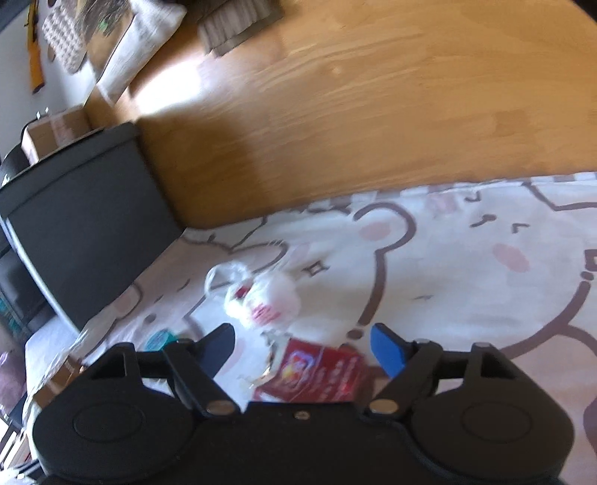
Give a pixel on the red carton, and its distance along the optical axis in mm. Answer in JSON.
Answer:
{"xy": [317, 369], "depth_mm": 184}

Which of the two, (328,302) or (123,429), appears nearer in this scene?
(123,429)

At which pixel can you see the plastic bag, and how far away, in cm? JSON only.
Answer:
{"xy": [261, 299], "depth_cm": 20.4}

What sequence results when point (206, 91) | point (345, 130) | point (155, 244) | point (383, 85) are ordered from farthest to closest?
point (155, 244)
point (206, 91)
point (345, 130)
point (383, 85)

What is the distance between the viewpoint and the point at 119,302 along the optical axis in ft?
1.511

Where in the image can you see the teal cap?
[161,340]

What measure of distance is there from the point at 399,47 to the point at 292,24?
0.153 metres

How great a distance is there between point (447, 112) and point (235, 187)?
1.283 feet

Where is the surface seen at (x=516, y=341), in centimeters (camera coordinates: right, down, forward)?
(14.9, 5.8, 14.8)

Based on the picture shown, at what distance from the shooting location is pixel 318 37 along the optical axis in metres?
0.292

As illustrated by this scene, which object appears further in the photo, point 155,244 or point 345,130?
point 155,244

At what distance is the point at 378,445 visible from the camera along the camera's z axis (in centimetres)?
4.5

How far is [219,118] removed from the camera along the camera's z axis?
1.409ft

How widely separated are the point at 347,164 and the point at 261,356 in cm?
29.9

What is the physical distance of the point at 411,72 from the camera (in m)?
0.280

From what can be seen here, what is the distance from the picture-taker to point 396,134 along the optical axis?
0.343m

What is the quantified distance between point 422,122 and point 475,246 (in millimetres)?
185

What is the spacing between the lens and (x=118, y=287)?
1.565 ft

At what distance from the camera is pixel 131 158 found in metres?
0.508

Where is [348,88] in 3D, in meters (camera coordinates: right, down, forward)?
(0.058, -0.234, 0.328)
